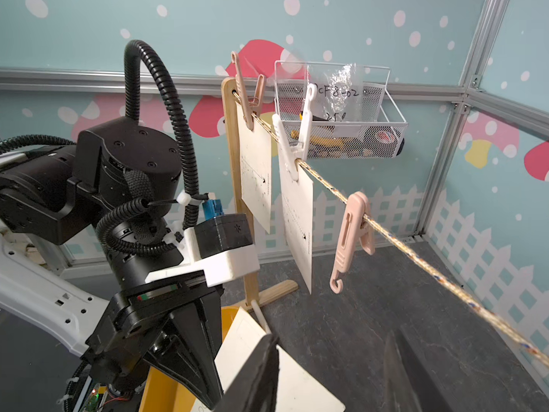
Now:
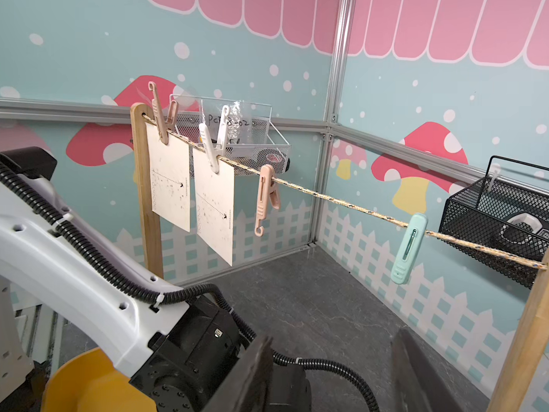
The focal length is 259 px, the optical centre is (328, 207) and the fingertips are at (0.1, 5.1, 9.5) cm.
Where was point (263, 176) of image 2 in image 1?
[350, 211]
